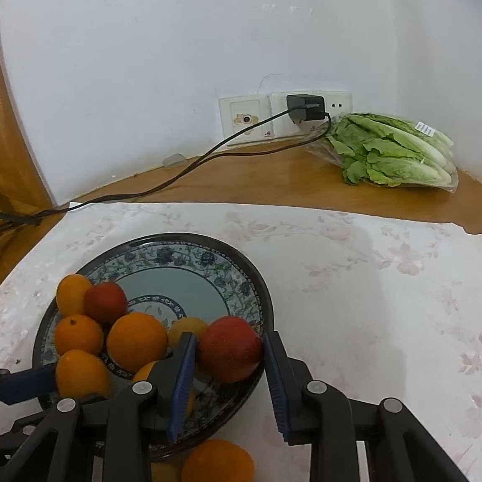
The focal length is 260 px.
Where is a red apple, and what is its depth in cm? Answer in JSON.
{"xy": [229, 346], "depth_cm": 11.1}
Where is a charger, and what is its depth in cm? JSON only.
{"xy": [310, 106], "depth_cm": 31.9}
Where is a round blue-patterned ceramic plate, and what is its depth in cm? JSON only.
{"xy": [171, 277], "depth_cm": 19.8}
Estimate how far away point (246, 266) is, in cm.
17.7
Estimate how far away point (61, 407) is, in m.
0.062
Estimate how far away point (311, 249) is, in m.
0.206
